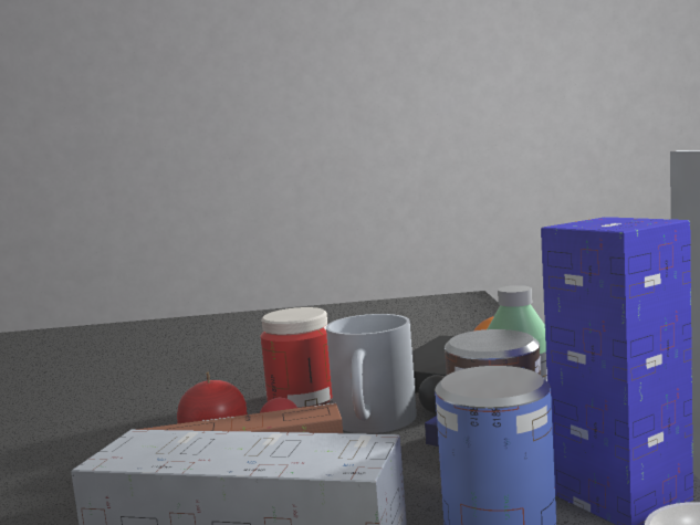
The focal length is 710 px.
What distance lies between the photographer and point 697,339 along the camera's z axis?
1.241 m

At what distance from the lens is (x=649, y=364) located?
18.03 inches

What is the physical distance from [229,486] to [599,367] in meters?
0.253

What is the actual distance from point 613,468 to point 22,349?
973 millimetres

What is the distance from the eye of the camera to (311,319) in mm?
744

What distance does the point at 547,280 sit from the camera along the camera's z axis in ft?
1.630

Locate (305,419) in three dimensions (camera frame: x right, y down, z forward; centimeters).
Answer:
(-3.7, 13.2, 59.5)

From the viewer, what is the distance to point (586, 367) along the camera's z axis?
0.477m

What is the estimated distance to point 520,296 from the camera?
0.613 metres

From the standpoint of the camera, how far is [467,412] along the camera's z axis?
42.9cm

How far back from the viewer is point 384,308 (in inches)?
48.04

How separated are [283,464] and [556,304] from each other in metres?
0.216

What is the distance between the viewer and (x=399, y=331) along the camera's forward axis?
672mm

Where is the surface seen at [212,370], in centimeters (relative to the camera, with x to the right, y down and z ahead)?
(-17.9, 14.2, 93.4)

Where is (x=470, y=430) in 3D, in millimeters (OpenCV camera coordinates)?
(74, 103, 430)
